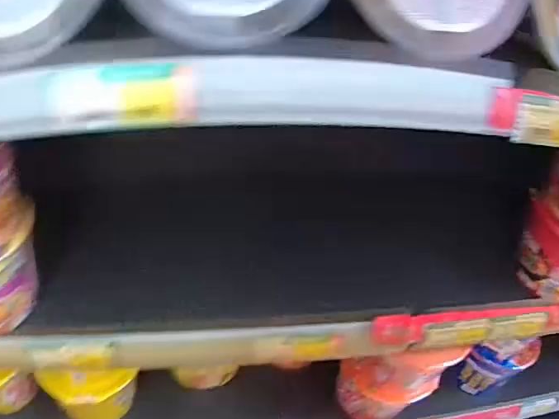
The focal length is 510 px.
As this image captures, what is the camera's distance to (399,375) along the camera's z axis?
0.616 meters

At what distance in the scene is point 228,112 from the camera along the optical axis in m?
0.310

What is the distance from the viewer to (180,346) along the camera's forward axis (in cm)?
46.5

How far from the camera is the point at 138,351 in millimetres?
461

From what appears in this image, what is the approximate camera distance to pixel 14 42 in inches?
11.09

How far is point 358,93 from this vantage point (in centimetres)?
32.9

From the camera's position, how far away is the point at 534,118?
35.8 centimetres

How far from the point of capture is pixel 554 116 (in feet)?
1.198

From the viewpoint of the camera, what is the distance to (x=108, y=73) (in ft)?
0.964

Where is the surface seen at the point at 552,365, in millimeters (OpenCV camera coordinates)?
(546, 275, 855)

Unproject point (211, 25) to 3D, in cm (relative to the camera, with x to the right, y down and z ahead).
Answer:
(-3.9, -11.7, 30.3)

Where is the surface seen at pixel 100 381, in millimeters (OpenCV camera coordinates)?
(-233, 226, 611)
